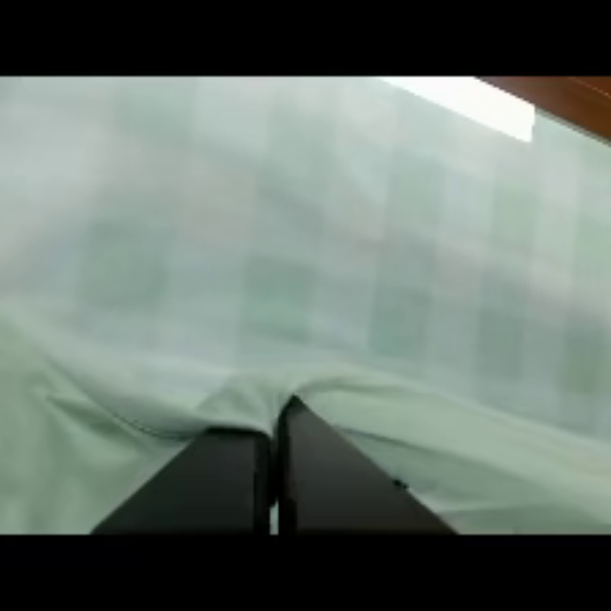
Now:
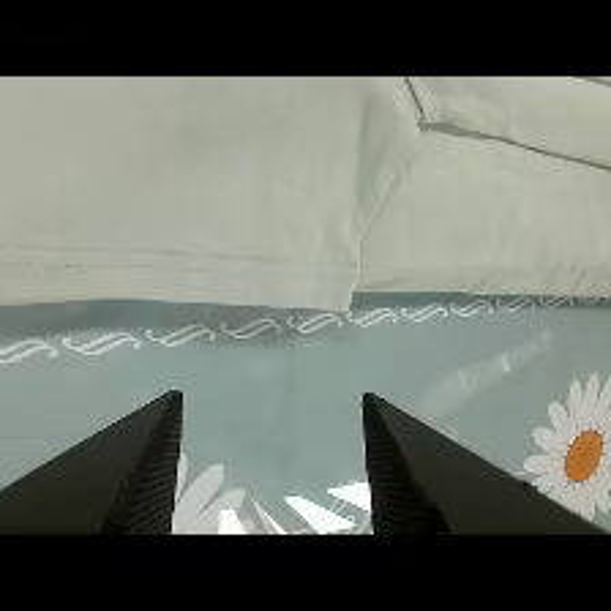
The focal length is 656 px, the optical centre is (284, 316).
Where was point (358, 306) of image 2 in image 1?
out of view
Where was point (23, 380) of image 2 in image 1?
out of view
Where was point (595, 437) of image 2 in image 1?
out of view
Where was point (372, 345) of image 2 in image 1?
out of view
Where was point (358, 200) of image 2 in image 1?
out of view
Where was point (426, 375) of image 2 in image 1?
out of view
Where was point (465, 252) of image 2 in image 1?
out of view
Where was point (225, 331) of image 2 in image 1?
out of view
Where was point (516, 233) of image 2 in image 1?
out of view
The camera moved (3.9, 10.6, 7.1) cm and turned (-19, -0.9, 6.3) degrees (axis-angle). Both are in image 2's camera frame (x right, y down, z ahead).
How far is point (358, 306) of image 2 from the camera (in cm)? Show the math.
In image 1: out of view, so can't triangulate
Depth by eye: about 33.4 cm
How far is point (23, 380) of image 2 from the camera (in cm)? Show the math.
In image 1: out of view, so can't triangulate
Depth by eye: about 26.3 cm
